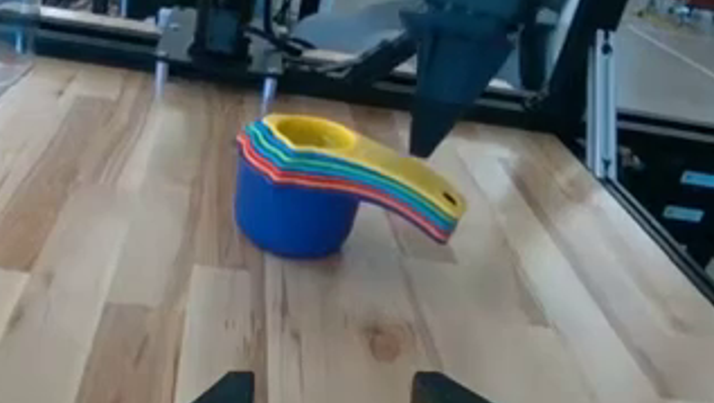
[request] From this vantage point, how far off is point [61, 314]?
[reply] 14.3 in.
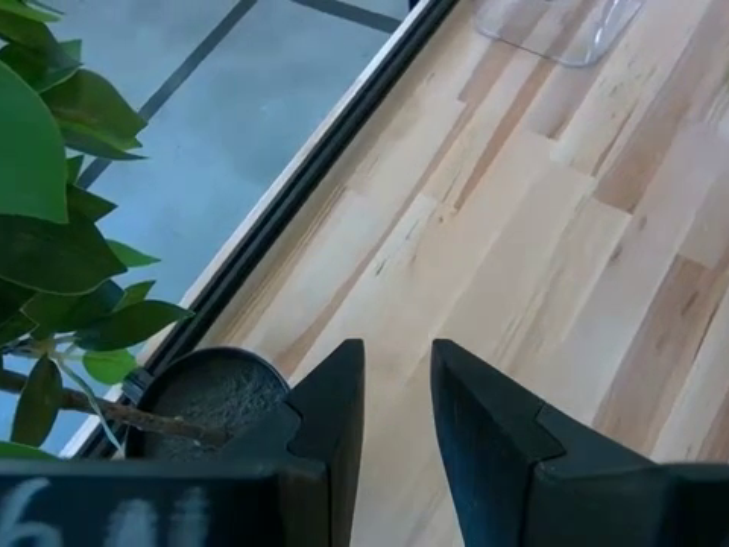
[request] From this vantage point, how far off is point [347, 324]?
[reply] 17.4 in.
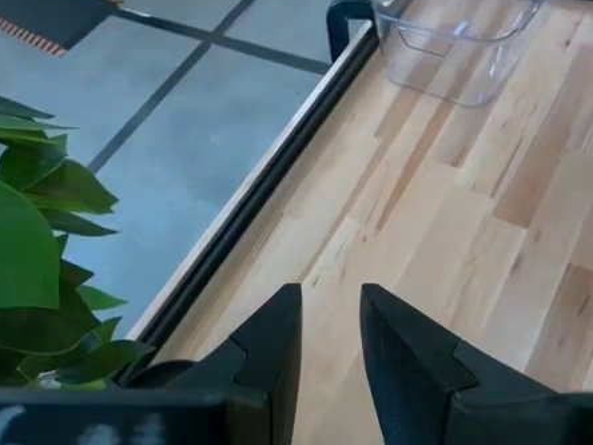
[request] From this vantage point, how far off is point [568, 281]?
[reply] 16.2 in.
